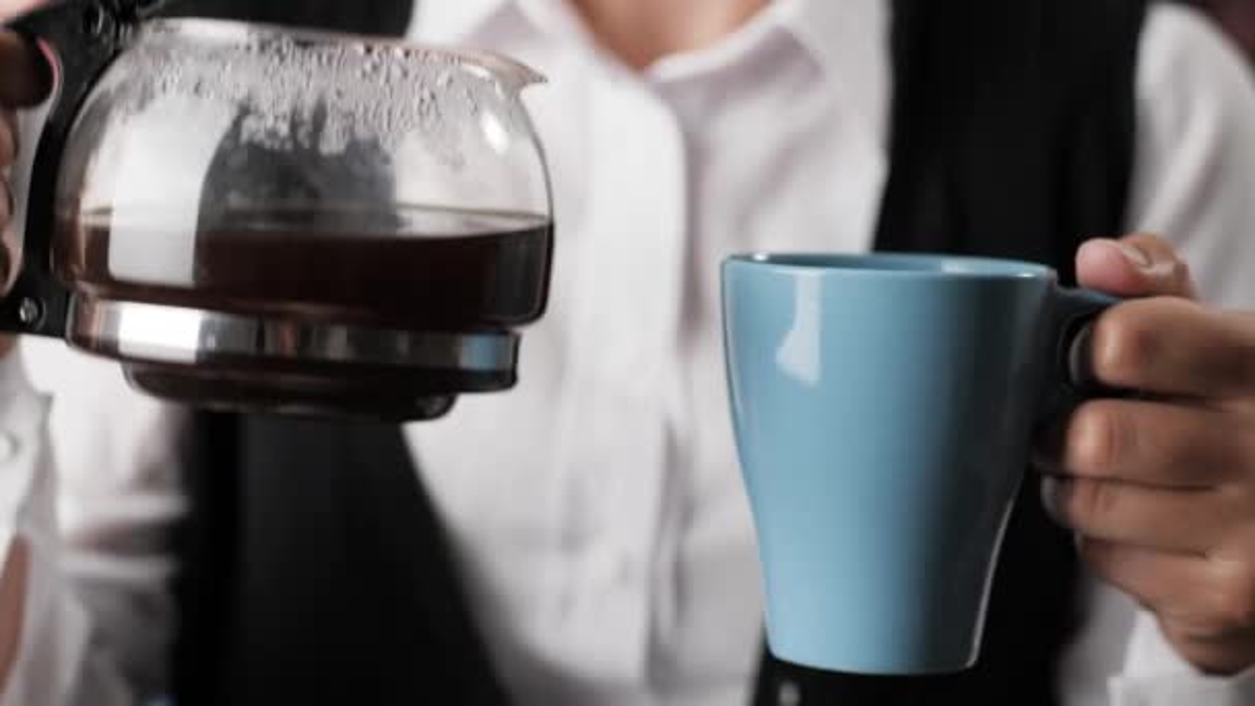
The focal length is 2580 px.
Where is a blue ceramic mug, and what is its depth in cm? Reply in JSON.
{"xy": [888, 440], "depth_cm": 65.6}
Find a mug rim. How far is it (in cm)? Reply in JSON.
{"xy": [890, 263], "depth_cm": 71.6}
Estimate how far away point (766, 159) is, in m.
0.997
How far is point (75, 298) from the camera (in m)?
0.692
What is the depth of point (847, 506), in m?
0.665
